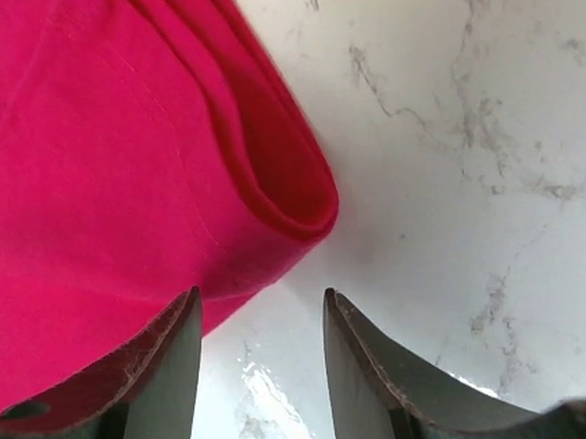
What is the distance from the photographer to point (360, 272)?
156 millimetres

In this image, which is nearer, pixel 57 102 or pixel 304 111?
pixel 304 111

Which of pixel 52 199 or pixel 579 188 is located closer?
pixel 579 188

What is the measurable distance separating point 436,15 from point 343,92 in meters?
0.030

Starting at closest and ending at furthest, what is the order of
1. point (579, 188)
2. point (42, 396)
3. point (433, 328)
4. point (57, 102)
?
point (42, 396) → point (579, 188) → point (433, 328) → point (57, 102)

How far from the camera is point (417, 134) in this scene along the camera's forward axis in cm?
14.2

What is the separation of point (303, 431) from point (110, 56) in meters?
0.138

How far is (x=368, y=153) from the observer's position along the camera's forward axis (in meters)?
0.149

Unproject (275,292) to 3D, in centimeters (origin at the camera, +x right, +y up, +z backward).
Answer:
(-0.6, -2.3, -17.0)

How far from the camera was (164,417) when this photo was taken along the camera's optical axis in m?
0.092

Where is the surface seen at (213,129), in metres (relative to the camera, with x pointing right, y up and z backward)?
(-0.024, 0.027, -0.162)

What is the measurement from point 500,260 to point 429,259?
1.8cm

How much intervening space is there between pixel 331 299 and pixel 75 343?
0.129 meters

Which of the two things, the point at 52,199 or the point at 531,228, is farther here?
the point at 52,199

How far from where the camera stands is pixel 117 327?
20.3 centimetres

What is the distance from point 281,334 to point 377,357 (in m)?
0.078

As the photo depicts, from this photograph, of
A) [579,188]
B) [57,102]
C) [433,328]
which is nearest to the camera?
[579,188]

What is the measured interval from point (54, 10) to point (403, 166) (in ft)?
0.436

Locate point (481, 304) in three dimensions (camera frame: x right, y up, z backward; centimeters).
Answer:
(4.9, -2.2, -14.2)

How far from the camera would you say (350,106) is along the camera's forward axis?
0.149 metres

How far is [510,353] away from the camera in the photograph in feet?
0.462

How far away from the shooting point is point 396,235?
0.149 metres

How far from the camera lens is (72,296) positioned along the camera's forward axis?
0.210 metres
